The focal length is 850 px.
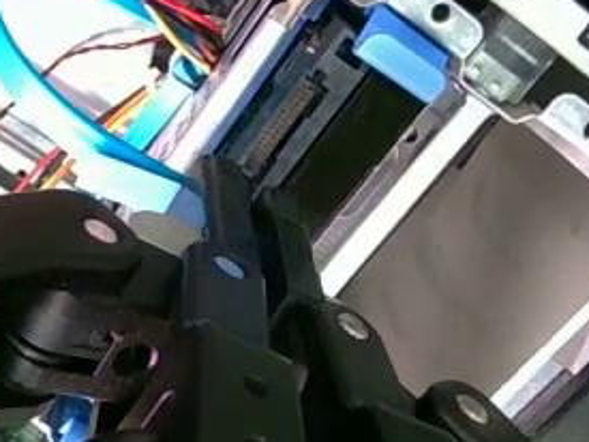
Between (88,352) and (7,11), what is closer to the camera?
(88,352)

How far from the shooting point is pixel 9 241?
9.8 centimetres

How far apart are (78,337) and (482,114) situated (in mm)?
93

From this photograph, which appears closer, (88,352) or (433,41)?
(88,352)

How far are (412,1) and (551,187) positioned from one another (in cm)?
10.0

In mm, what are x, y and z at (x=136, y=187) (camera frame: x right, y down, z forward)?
(-29, -6, 152)

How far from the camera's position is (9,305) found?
98 mm

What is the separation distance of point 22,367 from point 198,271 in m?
0.03

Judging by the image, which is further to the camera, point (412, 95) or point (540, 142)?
point (540, 142)

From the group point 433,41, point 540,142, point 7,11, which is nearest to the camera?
point 433,41

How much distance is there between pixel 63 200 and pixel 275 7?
7.6cm

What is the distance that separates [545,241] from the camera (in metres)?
0.22

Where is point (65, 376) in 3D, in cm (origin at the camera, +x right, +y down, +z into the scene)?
(-3.0, 2.0, 10.8)

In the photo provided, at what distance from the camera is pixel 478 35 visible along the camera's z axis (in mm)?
156

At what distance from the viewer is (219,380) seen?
9.0 cm

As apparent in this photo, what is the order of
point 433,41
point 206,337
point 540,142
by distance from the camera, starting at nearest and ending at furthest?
point 206,337
point 433,41
point 540,142

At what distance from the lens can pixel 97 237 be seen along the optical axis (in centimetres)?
10.9

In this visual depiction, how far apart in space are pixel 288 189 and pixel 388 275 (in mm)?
151

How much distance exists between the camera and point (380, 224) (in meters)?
0.17

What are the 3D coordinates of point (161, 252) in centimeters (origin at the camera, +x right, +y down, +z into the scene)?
(-1.9, 0.4, 11.8)

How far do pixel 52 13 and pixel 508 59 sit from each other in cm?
19.4

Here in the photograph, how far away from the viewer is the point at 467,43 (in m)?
0.16

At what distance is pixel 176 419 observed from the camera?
0.09 meters
